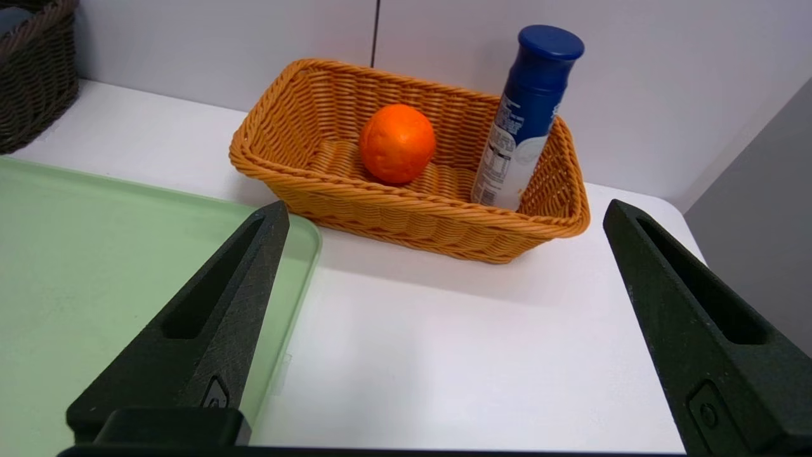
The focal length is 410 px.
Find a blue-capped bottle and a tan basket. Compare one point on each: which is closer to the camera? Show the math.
Blue-capped bottle: at (550, 48), depth ~ 29.0 cm
Tan basket: at (294, 145), depth ~ 41.1 cm
Depths: 29.0 < 41.1
Closer: blue-capped bottle
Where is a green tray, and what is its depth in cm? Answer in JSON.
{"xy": [108, 240], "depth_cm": 34.0}
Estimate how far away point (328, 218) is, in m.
0.373
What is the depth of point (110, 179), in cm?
37.0
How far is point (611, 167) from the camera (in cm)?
49.6
